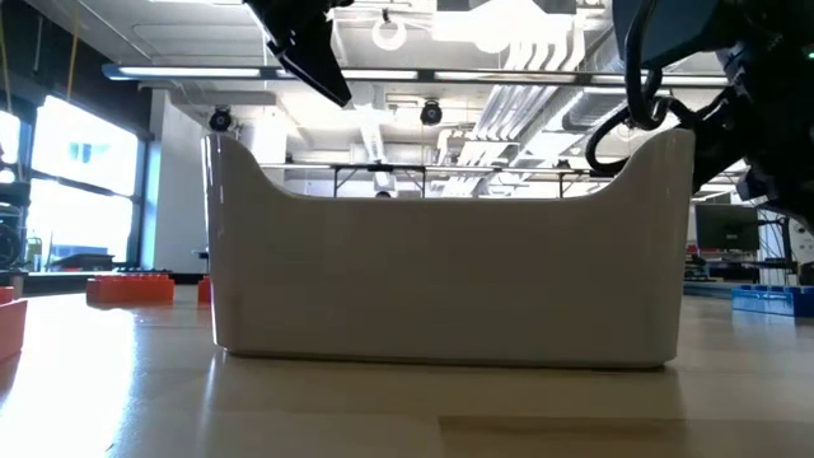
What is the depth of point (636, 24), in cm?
23.4
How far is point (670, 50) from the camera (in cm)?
23.1
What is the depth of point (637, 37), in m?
0.235
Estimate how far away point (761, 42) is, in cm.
24.5
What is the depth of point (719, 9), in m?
0.208
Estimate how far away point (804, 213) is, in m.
0.268
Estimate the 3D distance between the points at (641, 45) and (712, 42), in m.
0.037
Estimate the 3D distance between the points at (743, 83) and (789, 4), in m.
0.044
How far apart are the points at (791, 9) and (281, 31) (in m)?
0.354
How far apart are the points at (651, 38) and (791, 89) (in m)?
0.087
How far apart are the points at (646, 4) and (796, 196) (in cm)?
16.7
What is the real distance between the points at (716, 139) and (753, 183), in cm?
10.4
